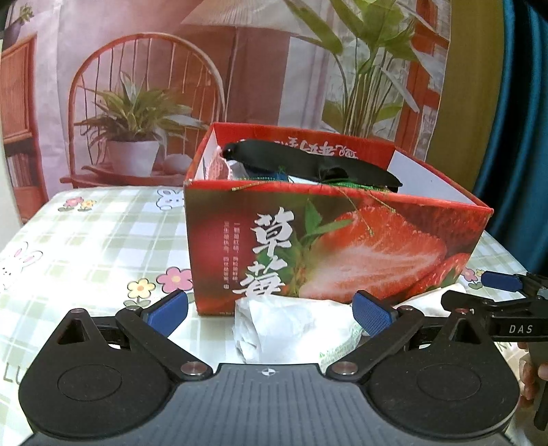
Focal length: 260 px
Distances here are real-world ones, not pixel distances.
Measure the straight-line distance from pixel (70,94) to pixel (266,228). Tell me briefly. Around 0.613 meters, point to point.
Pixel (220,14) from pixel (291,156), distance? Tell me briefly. Straight line: 0.366 meters.
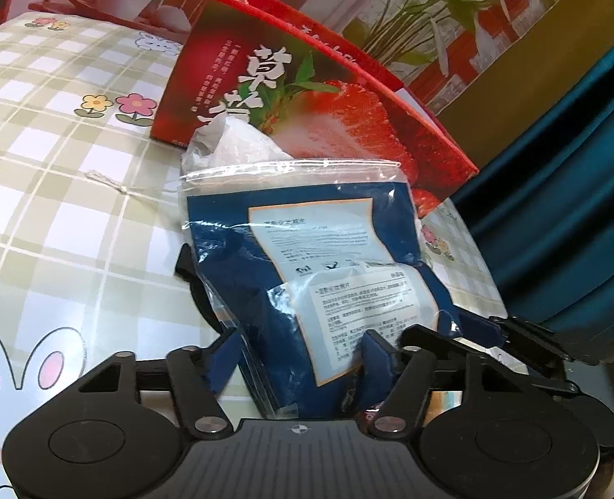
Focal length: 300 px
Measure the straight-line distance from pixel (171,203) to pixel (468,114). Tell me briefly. Around 0.714 meters, point to point.
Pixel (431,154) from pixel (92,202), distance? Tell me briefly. Straight line: 0.280 meters.
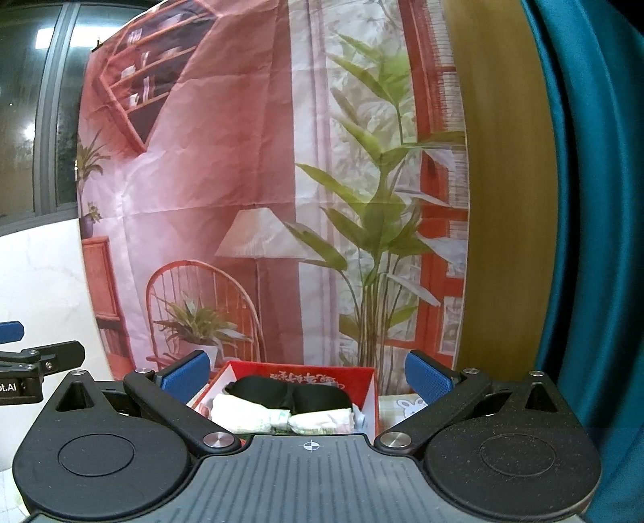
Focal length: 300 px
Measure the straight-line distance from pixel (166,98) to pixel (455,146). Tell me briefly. Around 0.793 meters, point to point.
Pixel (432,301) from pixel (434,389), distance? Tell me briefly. Straight line: 0.615 meters.
